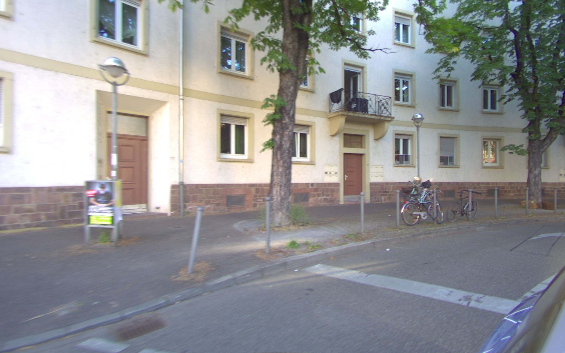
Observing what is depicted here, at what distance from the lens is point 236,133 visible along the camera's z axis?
37.3ft

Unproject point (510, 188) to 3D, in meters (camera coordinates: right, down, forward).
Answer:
(13.23, 0.83, 16.67)

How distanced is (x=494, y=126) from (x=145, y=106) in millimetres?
18021

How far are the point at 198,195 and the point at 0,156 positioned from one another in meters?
4.92

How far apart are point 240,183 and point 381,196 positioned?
7.38 meters

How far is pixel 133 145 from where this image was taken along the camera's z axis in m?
9.26

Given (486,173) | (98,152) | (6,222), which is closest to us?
(6,222)

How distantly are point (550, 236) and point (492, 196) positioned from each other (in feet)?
35.4

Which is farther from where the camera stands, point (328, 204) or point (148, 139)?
point (328, 204)

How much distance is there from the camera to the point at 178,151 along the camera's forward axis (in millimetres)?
9433

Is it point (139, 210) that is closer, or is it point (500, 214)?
point (139, 210)

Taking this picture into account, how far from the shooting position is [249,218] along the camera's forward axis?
28.7 feet

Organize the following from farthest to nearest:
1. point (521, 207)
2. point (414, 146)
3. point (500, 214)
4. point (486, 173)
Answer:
1. point (486, 173)
2. point (414, 146)
3. point (521, 207)
4. point (500, 214)

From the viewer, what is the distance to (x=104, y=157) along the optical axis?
8555 mm

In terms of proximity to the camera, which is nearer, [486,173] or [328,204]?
[328,204]

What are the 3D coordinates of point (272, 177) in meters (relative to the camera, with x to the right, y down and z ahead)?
(-0.15, 0.12, 7.62)

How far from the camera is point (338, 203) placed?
13.1m

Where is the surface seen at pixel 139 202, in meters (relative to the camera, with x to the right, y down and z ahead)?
(-4.47, 0.90, 9.36)

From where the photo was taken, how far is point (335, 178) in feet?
43.3

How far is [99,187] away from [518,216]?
1259 centimetres

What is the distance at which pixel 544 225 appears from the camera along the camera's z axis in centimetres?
886

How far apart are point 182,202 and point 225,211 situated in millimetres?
1594

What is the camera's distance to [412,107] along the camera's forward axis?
49.5 feet
